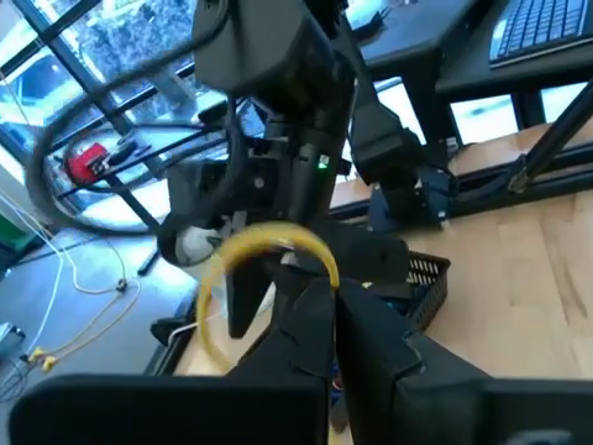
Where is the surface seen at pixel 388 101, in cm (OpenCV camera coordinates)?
(19.5, -25.6, 85.2)

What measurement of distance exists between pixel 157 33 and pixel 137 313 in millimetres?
2296

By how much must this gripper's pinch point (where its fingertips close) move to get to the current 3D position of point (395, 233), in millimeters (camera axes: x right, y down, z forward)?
(141, -4, 499)

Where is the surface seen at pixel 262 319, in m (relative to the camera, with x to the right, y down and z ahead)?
(-0.051, 0.145, 0.597)

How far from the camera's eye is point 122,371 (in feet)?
7.110

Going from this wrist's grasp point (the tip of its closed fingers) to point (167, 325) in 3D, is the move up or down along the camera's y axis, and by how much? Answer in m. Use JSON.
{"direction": "down", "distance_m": 0.153}

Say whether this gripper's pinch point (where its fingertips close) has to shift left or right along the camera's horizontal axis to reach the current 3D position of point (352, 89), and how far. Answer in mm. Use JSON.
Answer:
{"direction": "right", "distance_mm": 27}

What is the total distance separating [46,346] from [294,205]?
3.283 meters

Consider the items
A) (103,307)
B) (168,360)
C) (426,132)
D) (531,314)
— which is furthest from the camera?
(103,307)

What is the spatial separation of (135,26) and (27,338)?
2.655 m

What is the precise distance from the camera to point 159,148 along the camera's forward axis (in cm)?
219.2

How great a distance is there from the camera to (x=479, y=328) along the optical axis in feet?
1.400

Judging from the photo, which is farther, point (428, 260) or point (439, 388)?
point (428, 260)

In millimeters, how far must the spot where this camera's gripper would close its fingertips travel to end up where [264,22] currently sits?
145

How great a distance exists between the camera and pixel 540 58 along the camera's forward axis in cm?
64.4

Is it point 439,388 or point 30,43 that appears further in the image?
point 30,43

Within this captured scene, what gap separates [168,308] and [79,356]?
68.9 cm

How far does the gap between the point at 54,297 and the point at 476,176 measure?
3785mm

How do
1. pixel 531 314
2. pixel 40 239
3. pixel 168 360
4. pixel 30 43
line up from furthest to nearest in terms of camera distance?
pixel 40 239 → pixel 30 43 → pixel 168 360 → pixel 531 314

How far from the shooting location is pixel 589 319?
0.379 meters

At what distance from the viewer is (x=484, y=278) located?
47.1 centimetres

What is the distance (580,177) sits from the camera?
493mm

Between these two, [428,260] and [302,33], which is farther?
[428,260]

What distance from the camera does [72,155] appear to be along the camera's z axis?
98.81 inches

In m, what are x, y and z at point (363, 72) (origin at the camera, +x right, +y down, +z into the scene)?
(0.084, -0.188, 0.503)

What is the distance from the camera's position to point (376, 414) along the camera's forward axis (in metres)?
0.068

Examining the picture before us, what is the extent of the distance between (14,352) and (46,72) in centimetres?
249.5
